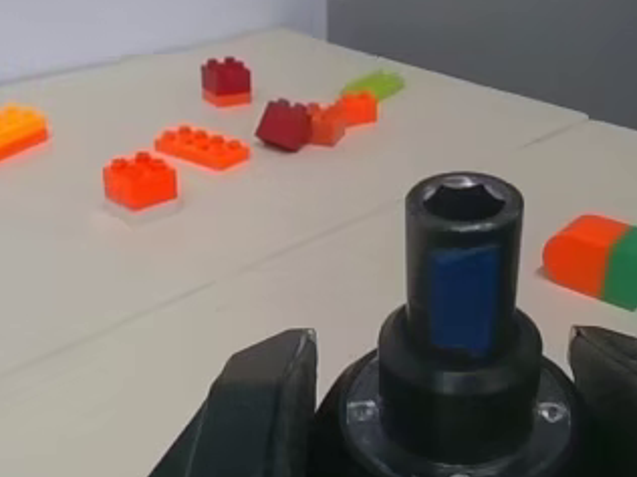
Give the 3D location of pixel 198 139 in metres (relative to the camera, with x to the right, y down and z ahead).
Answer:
(-0.082, -0.068, 0.566)

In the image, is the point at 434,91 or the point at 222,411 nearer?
the point at 222,411

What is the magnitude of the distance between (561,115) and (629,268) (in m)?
0.307

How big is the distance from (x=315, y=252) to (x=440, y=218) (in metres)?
0.369

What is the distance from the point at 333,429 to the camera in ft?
0.272

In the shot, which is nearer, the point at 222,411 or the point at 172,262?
the point at 222,411

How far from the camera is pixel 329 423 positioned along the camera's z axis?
8.4 centimetres

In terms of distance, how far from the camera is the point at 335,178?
20.96 inches

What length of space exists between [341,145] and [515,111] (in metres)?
0.169

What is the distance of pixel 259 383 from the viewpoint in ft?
0.252

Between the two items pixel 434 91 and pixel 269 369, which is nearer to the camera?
pixel 269 369

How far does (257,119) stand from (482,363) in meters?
0.573

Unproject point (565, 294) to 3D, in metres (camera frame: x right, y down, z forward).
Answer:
(0.126, 0.029, 0.396)

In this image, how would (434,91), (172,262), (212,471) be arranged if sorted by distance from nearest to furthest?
(212,471) < (172,262) < (434,91)

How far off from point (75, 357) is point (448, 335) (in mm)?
304

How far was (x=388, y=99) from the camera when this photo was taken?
68.1cm

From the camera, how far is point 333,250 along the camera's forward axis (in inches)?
17.42

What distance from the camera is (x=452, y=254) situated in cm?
7.1

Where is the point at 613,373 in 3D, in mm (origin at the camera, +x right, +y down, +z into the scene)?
(30, 14, 79)

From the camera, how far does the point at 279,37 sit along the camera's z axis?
34.27 inches

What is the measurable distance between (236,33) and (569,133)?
407 mm

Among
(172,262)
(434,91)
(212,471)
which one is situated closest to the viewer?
(212,471)

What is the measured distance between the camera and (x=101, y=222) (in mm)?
466
